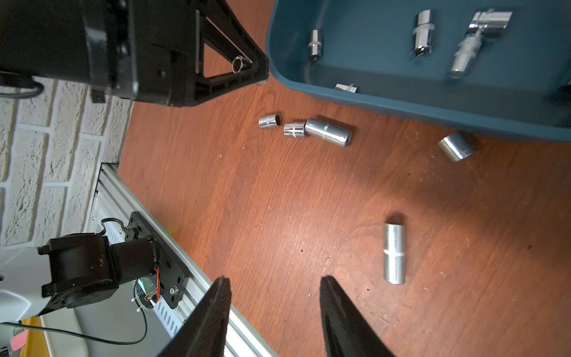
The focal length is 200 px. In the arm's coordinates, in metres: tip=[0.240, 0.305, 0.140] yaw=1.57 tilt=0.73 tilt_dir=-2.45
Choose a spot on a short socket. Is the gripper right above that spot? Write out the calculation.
Short socket: at (268, 122)
Spot straight below the gripper: (342, 237)
Error right in the picture: about -0.083 m
Error up in the picture: about 0.124 m
Picture right, in the arm's axes = (cos(yaw), sin(yaw)) = (cos(1.57), sin(1.57)) = (0.001, 1.000)
Picture up, in the arm's axes = (-sin(yaw), cos(yaw)) = (-1.000, 0.001)
Move = error right * picture right + error up * picture up = -0.083 * (0.001, 1.000) + 0.124 * (-1.000, 0.001) = (-0.124, -0.083) m
Goal = tip + move = (0.240, 0.305) + (-0.124, -0.083) = (0.116, 0.222) m
Length of the move = sqrt((-0.124)^2 + (-0.083)^2) = 0.149 m
Lined up (within 0.02 m)? 0.149 >= 0.02, so no
